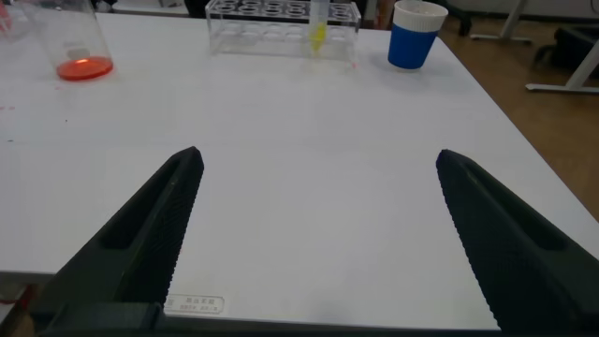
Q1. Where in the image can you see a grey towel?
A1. The camera can't see the grey towel from here.

Q2. Next, the distance between the small white label located at (194, 302) and the point at (327, 287). I need it in cm. Reply in plain English.
A2. Measured point to point, the small white label located at (194, 302) and the point at (327, 287) are 9 cm apart.

